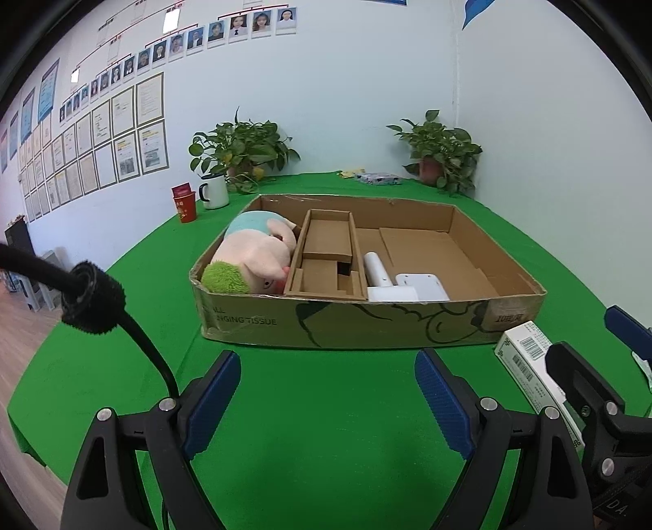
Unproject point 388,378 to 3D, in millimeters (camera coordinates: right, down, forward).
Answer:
(72, 115, 262)

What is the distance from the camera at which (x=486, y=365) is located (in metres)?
0.263

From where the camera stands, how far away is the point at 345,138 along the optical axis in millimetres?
1259

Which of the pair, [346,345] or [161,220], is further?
[161,220]

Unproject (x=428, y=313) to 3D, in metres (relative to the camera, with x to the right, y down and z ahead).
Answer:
(0.113, 0.039, 0.258)

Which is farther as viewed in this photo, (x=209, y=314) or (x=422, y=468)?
(x=209, y=314)

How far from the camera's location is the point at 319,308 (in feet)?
0.836

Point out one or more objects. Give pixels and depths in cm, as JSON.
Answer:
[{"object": "plush pig", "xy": [255, 261], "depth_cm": 28.3}, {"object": "shallow cardboard box", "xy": [346, 322], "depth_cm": 26.5}]

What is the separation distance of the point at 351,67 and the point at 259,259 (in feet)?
4.547

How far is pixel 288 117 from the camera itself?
119.0 centimetres

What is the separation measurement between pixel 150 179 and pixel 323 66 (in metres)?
1.474

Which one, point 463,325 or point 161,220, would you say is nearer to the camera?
point 463,325

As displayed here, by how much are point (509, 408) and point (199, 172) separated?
5.762 ft

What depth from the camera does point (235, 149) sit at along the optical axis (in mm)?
1047

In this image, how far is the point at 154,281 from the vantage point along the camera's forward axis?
41.6 cm

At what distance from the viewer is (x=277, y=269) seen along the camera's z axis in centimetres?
28.9

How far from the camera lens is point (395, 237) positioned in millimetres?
555

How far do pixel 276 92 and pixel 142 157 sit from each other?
1193 mm
